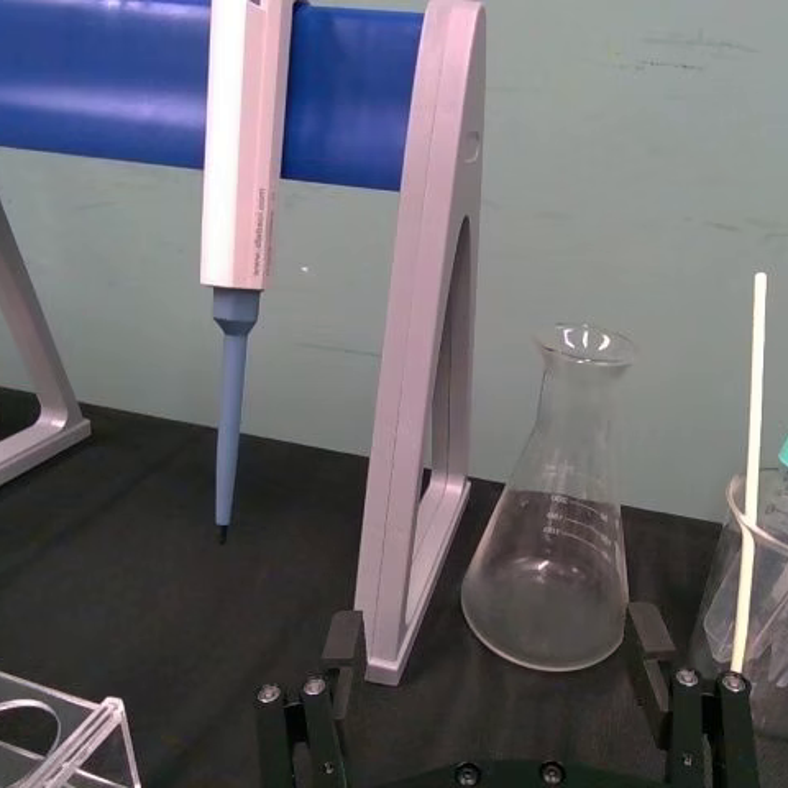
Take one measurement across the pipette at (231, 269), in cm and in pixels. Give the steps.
Real size ~ 2.5 cm
Endpoints: (200, 267), (269, 272)
Size in pixels = sqrt((269 - 200)**2 + (272 - 267)**2) = 69 px
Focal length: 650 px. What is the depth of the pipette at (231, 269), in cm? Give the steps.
Depth = focal length * real size / size in pixels = 650 * 2.5 / 69 = 23.6 cm
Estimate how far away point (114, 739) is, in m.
0.184
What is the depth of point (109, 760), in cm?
18.6
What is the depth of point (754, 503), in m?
0.279
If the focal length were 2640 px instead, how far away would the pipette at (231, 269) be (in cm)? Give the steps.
Depth = focal length * real size / size in pixels = 2640 * 2.5 / 69 = 95.7 cm
